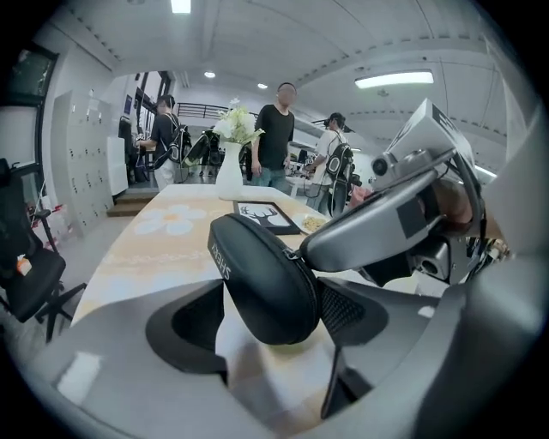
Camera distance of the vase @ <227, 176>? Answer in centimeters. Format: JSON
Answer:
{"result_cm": 42.9}
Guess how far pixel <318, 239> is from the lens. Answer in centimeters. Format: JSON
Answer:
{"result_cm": 7.1}
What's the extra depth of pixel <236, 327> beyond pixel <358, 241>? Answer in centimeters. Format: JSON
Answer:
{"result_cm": 5.1}
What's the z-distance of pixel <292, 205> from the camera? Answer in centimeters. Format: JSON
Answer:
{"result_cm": 53.0}
